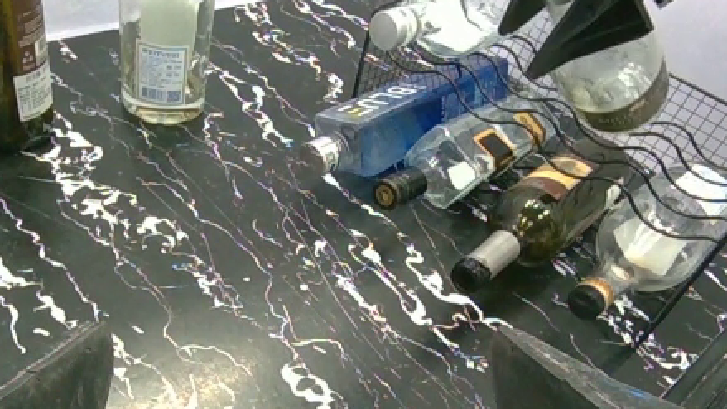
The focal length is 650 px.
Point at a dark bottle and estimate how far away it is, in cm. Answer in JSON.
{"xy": [544, 214], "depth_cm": 56.8}
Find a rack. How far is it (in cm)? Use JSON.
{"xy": [706, 125], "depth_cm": 76.4}
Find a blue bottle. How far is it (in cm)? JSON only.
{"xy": [366, 133], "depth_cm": 60.6}
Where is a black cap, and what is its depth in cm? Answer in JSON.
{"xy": [404, 186], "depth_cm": 56.4}
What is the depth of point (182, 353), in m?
0.487
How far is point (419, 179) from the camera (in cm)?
57.7
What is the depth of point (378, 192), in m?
0.567
